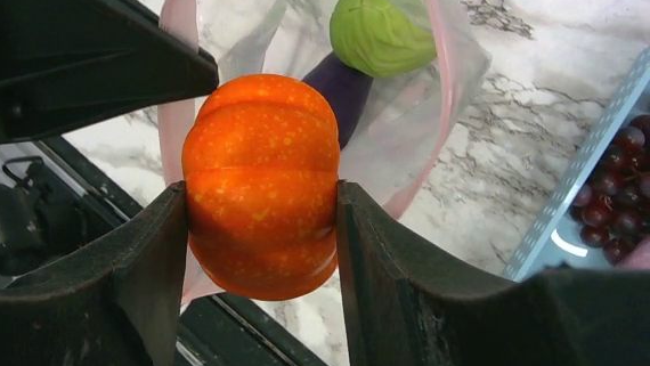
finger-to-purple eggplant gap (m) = 0.255
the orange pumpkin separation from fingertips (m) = 0.020
